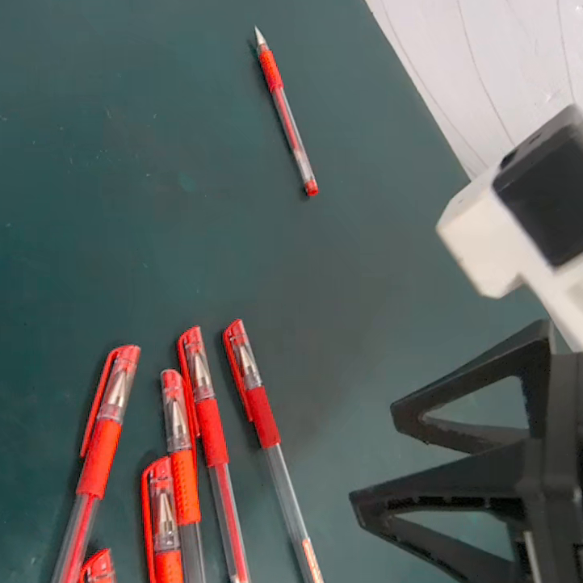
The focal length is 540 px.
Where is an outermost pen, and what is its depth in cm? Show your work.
Location: (263, 53)
Edges: (256, 28), (313, 196)
Size in the image = sqrt((313 - 256)**2 + (196 - 28)**2) = 177 px
Actual size ~ 13.7 cm
Distance = focal length * actual size / size in the image = 540 * 13.7 / 177 = 41.8 cm
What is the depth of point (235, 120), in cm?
36.1
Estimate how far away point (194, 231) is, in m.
0.302
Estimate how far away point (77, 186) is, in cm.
26.4
